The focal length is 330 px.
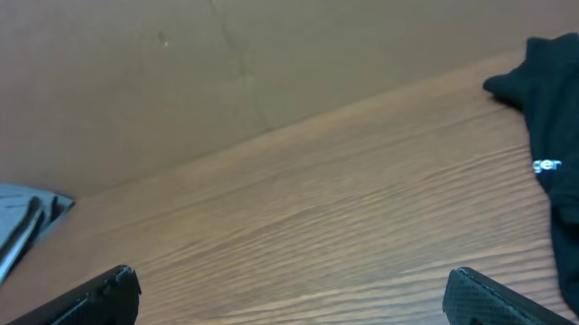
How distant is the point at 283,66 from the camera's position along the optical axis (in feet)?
1.84

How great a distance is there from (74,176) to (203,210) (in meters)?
0.38

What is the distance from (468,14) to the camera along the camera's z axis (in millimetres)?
516

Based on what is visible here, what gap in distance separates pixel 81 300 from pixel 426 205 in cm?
32.7

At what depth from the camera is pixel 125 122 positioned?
0.62m

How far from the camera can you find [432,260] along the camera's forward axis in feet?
0.94

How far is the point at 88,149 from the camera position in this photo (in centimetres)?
65.0

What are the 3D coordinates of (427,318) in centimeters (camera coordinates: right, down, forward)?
(10.5, 11.9, 24.9)

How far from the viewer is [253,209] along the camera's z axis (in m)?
0.45

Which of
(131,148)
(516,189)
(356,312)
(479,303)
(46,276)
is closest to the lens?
(479,303)

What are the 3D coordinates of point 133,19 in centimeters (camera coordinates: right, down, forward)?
(-24.6, -22.5, 51.7)

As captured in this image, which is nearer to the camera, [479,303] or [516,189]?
[479,303]

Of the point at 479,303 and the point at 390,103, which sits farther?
the point at 390,103

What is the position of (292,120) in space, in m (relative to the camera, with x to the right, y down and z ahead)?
(0.005, -0.079, 0.616)

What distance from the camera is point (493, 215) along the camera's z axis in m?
0.30

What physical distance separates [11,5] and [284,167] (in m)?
0.49

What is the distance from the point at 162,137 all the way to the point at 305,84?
29.2cm

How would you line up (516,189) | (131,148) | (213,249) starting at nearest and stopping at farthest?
(516,189), (213,249), (131,148)

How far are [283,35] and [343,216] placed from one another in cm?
32.0

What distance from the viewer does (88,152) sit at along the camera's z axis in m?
0.65

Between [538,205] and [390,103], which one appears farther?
[390,103]

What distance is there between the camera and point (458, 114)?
1.475 feet

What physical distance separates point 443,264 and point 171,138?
524 mm
